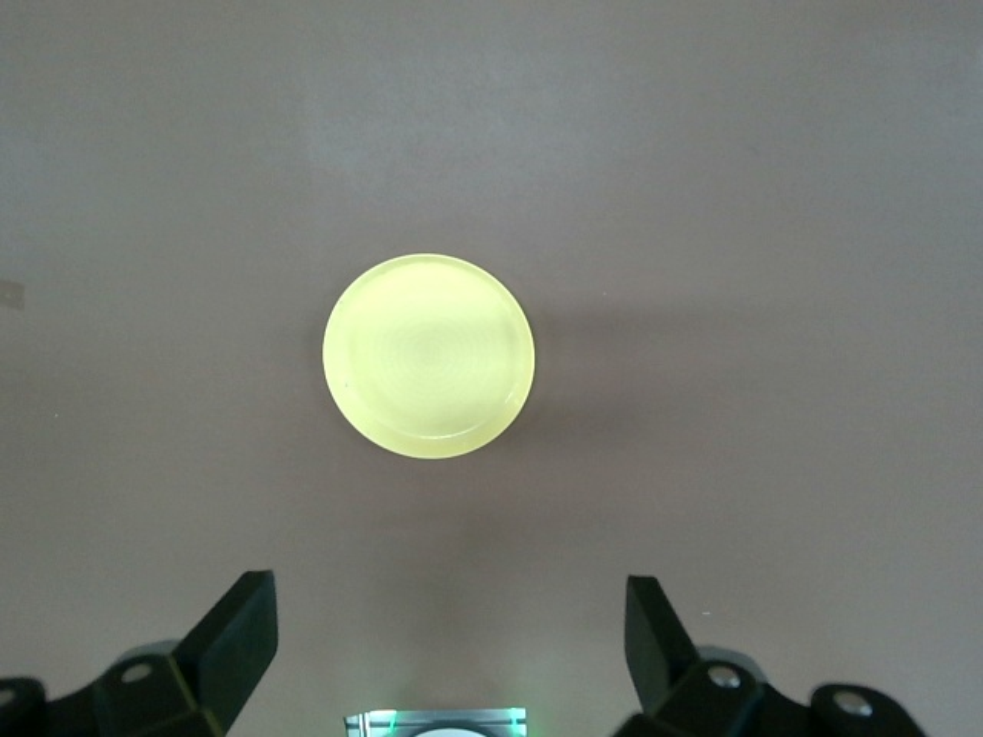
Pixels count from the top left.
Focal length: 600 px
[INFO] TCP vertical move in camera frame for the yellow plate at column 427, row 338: Up.
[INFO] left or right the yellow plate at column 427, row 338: Left.
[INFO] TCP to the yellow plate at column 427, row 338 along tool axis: 37.4 cm.
